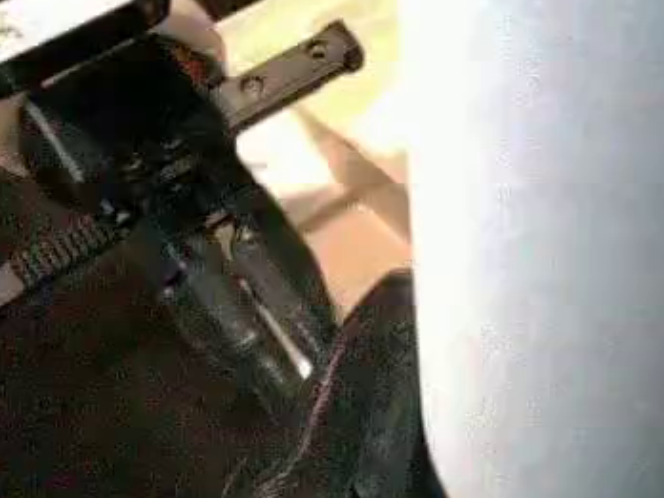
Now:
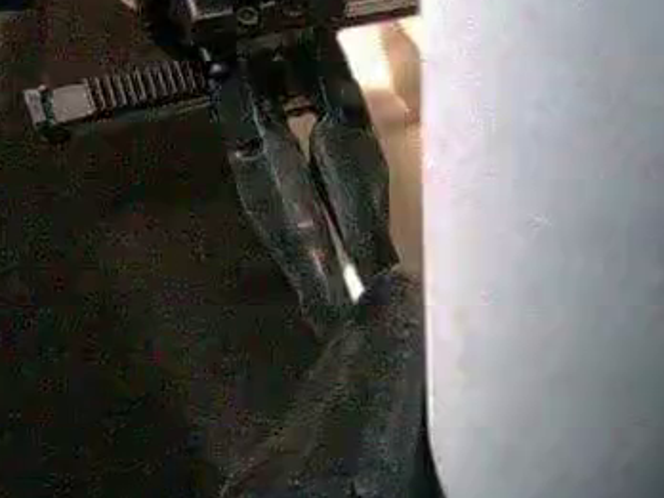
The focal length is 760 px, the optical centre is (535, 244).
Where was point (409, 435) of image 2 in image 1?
on the gripper
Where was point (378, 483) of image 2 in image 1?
on the gripper
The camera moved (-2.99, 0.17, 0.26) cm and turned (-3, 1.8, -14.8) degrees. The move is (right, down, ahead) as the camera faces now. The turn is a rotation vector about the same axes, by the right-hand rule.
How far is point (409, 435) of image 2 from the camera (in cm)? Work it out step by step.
Same point in image 1: it moves with the camera, so can't triangulate
Depth ≈ 7.7 cm
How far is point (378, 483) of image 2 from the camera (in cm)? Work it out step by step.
Same point in image 1: it moves with the camera, so can't triangulate
Depth ≈ 7.2 cm
